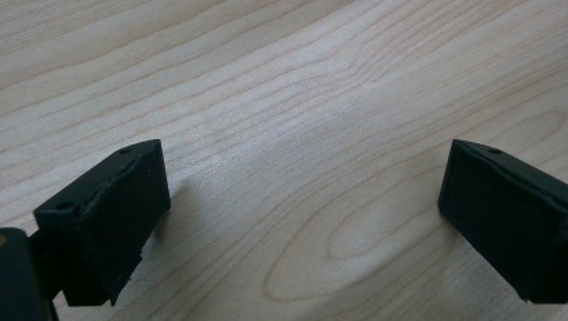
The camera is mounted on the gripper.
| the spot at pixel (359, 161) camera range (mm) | 101 |
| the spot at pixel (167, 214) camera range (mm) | 93 |
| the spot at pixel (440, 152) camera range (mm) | 104 |
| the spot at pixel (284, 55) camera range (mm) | 118 |
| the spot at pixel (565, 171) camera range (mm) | 101 |
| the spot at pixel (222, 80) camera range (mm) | 113 |
